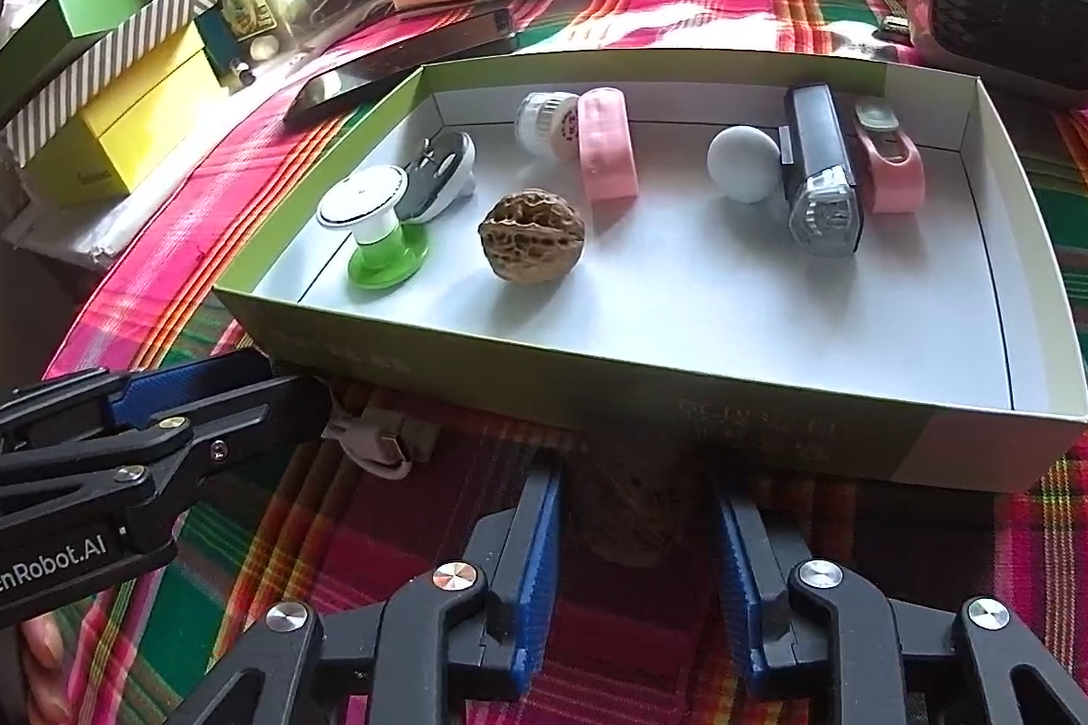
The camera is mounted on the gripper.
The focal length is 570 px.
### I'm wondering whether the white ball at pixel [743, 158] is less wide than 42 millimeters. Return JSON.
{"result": true}

